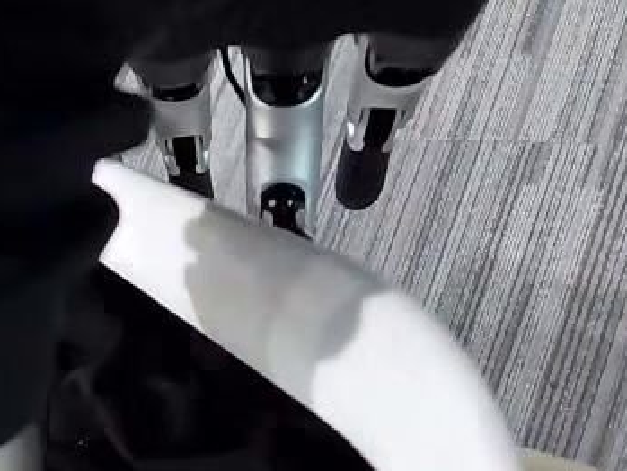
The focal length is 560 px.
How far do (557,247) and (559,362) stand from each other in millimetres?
92

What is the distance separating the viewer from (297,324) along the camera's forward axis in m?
0.107

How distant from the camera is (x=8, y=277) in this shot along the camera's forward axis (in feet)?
0.176

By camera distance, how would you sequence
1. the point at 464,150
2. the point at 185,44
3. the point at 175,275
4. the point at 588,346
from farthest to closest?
the point at 464,150, the point at 588,346, the point at 175,275, the point at 185,44

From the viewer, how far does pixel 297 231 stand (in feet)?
0.549

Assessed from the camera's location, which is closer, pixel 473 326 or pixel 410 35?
pixel 410 35

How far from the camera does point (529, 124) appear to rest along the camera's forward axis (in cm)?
55.7

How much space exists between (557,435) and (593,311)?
3.73 inches

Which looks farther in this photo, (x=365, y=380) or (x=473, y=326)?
(x=473, y=326)

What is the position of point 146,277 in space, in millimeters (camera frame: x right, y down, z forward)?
(-38, 9, 125)

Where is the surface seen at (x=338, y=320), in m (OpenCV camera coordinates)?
(0.004, 0.015, 0.105)

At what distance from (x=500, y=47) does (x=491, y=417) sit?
1.841 feet

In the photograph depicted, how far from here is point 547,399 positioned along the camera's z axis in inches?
17.85

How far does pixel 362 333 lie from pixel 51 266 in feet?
0.196

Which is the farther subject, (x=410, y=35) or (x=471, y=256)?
(x=471, y=256)

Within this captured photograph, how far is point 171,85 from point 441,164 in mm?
473

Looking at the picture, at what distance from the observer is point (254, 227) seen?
4.76 inches

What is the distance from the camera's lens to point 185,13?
6.6cm

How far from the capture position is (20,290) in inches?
2.18

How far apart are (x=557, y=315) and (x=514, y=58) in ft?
0.814

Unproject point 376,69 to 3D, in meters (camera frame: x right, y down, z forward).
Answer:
(0.012, -0.035, 0.132)

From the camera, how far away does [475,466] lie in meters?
0.094

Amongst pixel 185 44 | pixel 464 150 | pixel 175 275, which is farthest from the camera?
pixel 464 150
